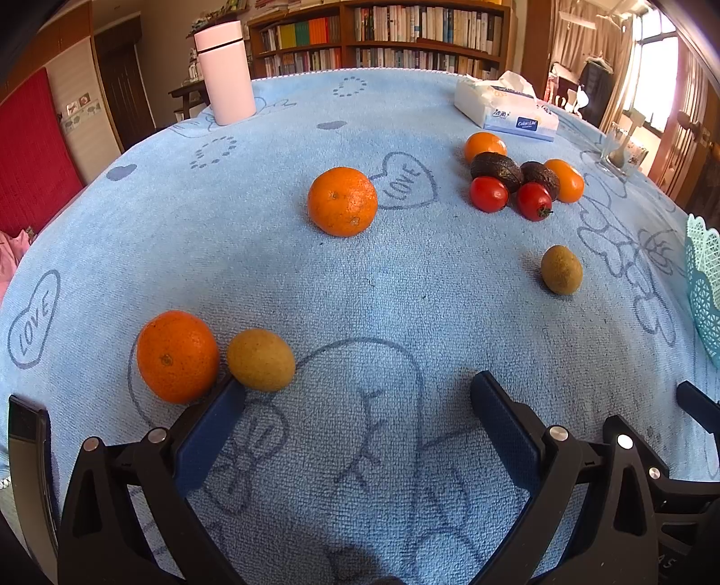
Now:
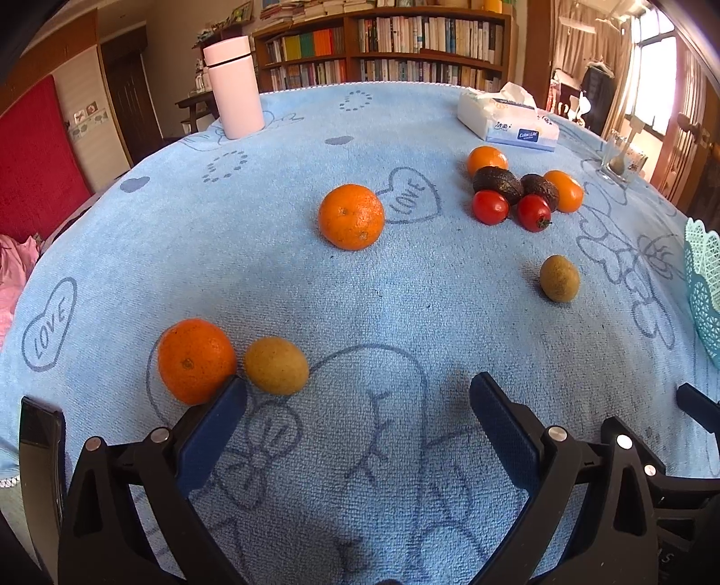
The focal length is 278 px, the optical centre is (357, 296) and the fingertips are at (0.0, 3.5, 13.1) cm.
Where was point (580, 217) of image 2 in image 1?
[581, 207]
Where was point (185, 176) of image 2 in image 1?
[172, 163]
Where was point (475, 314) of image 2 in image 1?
[474, 306]
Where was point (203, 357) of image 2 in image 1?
[182, 352]
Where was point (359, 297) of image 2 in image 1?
[349, 286]
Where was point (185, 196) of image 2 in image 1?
[172, 183]
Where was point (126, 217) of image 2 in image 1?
[111, 206]
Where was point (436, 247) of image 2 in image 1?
[432, 234]
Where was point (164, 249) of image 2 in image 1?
[148, 237]
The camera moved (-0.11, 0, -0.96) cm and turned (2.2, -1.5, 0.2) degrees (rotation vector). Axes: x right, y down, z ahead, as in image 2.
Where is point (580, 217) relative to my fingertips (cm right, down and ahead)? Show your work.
Match in image 1: (581, 207)
Lens distortion: large, but it mostly cancels out here
With the camera's turn undone = (581, 207) rotated by (-2.2, 1.5, -0.2) degrees = (590, 216)
Shift in x = 590 - 580 = 10 px
Pixels from centre = 590 - 357 = 233 px
Depth = (focal length × move right - pixels from centre × move ahead) / shift = (278 × (-0.11) - 233 × (-0.96)) / 10 = (-30.58 - (-223.68)) / 10 = 193.1 / 10 = 19.3 cm
Right of the camera ≈ 21.4 cm
Down from the camera ≈ -7.6 cm
Offset = (right, down, depth) - fingertips = (21.4, -7.6, 19.3) - (0.0, 3.5, 13.1) = (21.4, -11.1, 6.2) cm
Between the fingers? no
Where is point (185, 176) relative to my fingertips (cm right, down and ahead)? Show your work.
Match in image 1: (172, 163)
Lens distortion: too large to triangulate
Depth ≈ 22.9 cm
Right of the camera ≈ -18.0 cm
Down from the camera ≈ -12.6 cm
Offset = (right, down, depth) - fingertips = (-18.0, -12.6, 22.9) - (0.0, 3.5, 13.1) = (-18.0, -16.1, 9.8) cm
Between the fingers? no
